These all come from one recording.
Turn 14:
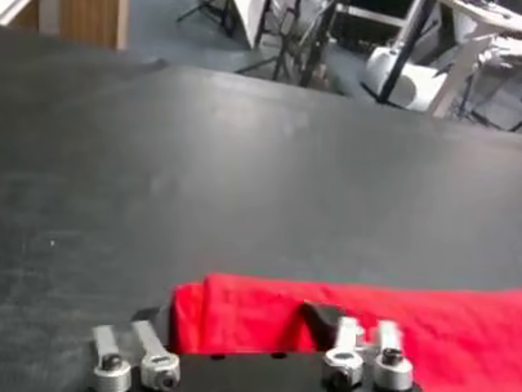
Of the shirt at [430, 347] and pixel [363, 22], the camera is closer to the shirt at [430, 347].
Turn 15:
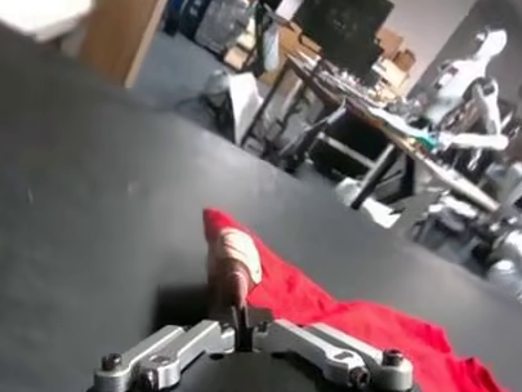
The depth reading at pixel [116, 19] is 37.8 inches.
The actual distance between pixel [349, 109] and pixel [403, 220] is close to 26.7 inches.
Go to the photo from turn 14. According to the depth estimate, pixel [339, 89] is 111.3 inches from the camera.
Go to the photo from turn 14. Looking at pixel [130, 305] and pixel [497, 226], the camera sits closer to pixel [130, 305].
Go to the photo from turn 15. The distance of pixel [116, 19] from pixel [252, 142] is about 95.8 inches.
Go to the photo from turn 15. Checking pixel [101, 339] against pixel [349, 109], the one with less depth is pixel [101, 339].
